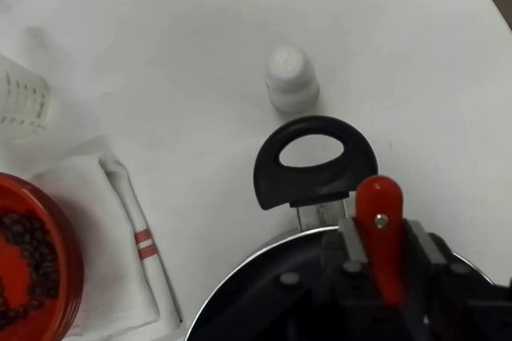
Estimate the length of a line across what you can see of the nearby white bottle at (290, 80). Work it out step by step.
Real span ≈ 4.0 cm
Edge pixels: (266, 88), (314, 73)
Apparent span = √((314 - 266)² + (88 - 73)²) = 50 px
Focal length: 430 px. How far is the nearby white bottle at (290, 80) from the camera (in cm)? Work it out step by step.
Distance from the camera = focal length · real span / apparent span = 430 · 4.0 / 50 = 34.4 cm
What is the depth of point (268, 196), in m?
0.29
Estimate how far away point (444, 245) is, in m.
0.14
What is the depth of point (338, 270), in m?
0.13
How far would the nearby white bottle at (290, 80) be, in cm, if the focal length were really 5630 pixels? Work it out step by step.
Distance from the camera = focal length · real span / apparent span = 5630 · 4.0 / 50 = 450.4 cm
